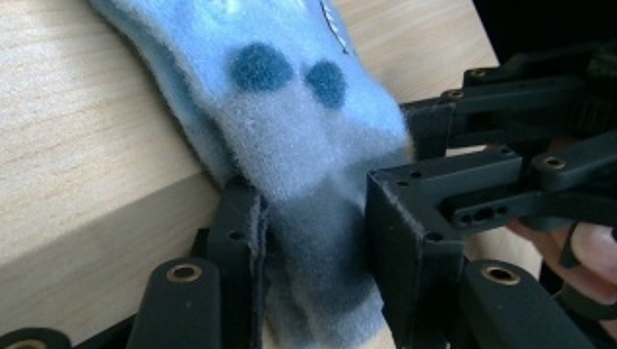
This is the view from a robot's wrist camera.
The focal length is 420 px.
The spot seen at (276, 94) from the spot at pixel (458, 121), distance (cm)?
Approximately 8.0 cm.
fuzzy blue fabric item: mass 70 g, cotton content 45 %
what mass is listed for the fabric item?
70 g
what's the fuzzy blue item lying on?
The fuzzy blue item is lying on a light wood-grain surface.
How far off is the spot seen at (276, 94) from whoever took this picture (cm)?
It's 10.2 cm away.
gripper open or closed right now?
Partly open, fabric between the jaws
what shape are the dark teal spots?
The dark teal spots are roughly round to oval.
